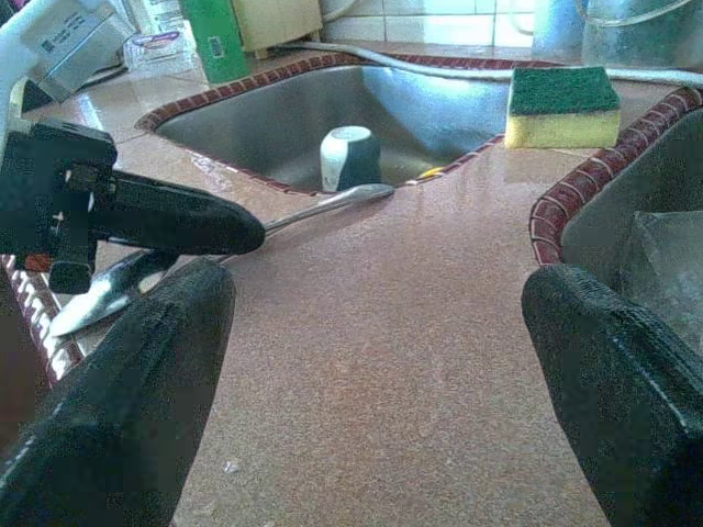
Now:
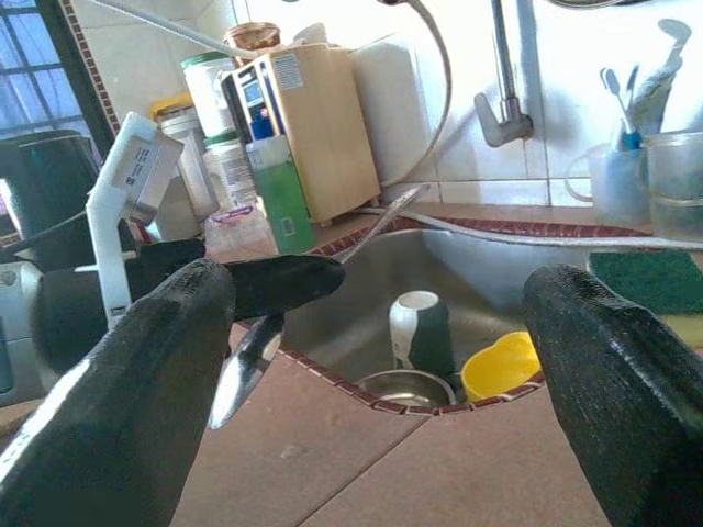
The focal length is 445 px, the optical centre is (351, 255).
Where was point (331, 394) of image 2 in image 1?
[246, 184]
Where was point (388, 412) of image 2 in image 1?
[299, 195]
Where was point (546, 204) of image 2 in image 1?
[488, 43]
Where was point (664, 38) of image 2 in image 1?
out of view
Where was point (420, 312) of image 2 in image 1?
[350, 144]
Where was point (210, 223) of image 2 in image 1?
[129, 46]
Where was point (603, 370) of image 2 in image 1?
on the gripper
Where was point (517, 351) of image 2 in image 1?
hidden
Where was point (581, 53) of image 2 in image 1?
out of view
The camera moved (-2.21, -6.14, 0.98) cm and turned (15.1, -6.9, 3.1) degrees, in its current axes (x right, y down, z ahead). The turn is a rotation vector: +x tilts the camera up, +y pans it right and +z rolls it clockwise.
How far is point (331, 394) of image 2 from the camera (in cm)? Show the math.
Same point in image 1: (246, 184)
Lens distortion: small
With the camera's turn undone = (246, 184) rotated by (-15.1, 6.9, -3.1) degrees = (302, 307)
Parallax in y = 307 - 394 = -87 px
Pixels from centre = 307 - 255 = 52 px
Depth = (focal length × move down - pixels from centre × move ahead) / parallax = (445 × (-6.14) - 52 × 0.98) / (-87) = (-2732.3 - 50.96) / (-87) = -2783.26 / (-87) = 32.0 cm
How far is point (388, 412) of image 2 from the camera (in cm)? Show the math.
Same point in image 1: (299, 195)
Lens distortion: small
With the camera's turn undone = (299, 195) rotated by (-15.1, 6.9, -3.1) degrees = (353, 314)
Parallax in y = 314 - 412 = -98 px
Pixels from centre = 314 - 255 = 59 px
Depth = (focal length × move down - pixels from centre × move ahead) / parallax = (445 × (-6.14) - 59 × 0.98) / (-98) = (-2732.3 - 57.82) / (-98) = -2790.12 / (-98) = 28.5 cm
